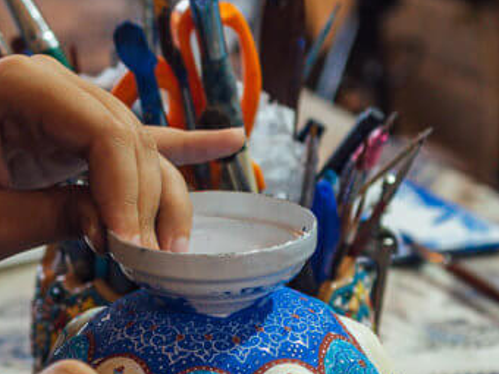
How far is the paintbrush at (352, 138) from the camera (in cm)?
115.2
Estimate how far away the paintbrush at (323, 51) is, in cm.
127.2
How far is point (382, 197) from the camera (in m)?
1.147
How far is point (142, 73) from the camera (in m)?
1.032
